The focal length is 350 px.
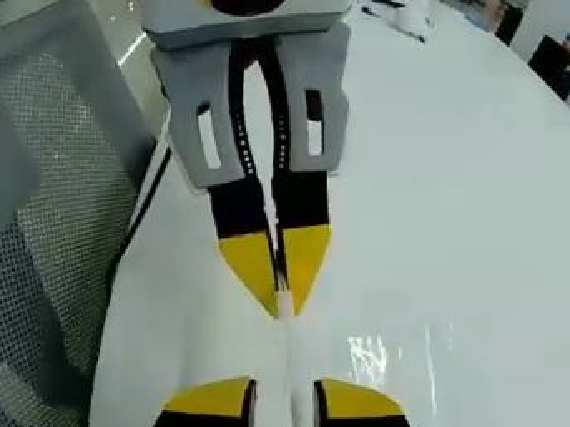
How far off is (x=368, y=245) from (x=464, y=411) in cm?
16.7

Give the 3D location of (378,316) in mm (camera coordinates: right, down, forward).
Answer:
(72, 80, 258)

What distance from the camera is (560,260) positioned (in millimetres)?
363

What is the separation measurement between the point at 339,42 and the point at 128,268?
0.20 meters

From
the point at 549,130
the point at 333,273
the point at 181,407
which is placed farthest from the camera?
the point at 549,130

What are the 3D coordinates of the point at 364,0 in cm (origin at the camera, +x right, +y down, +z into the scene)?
(23.7, -62.6, 88.0)

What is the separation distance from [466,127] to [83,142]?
20.95 inches

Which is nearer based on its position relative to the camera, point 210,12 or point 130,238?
point 210,12

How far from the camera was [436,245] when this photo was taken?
0.32 metres

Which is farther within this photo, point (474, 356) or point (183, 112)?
point (474, 356)

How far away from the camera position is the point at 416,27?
0.76 metres

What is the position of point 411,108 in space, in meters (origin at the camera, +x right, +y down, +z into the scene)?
(0.190, -0.156, 0.487)

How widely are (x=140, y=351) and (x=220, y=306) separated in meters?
0.06

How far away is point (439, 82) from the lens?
1.967 ft

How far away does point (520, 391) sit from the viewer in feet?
0.77

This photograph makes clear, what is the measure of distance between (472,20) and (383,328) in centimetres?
177.0

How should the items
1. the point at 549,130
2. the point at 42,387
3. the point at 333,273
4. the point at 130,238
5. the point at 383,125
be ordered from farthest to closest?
the point at 549,130, the point at 383,125, the point at 333,273, the point at 130,238, the point at 42,387

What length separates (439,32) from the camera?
90.0 centimetres

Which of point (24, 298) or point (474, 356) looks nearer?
point (24, 298)

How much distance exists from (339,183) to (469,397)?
0.23m

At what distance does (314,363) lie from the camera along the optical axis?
224 mm

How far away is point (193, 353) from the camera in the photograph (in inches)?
8.22

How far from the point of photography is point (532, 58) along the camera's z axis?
1943 millimetres
